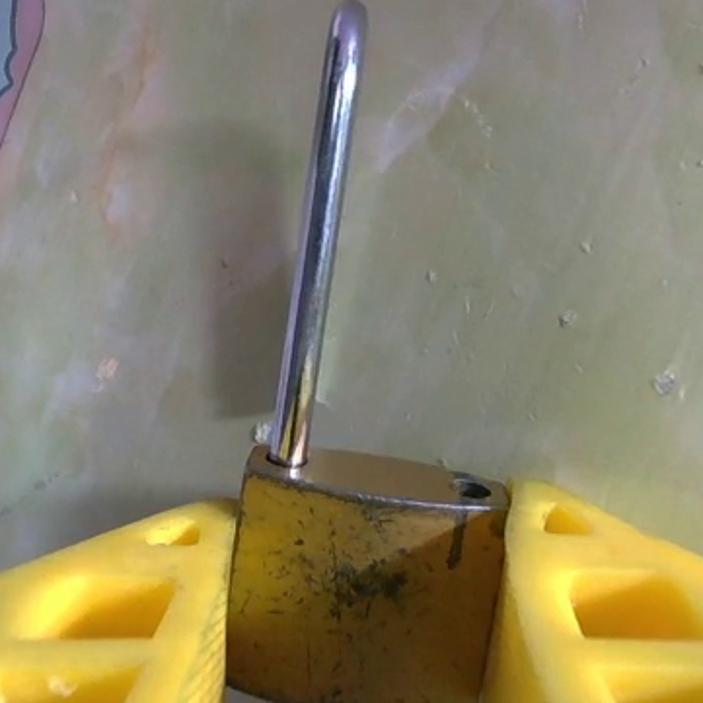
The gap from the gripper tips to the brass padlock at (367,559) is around 0.6 inches.
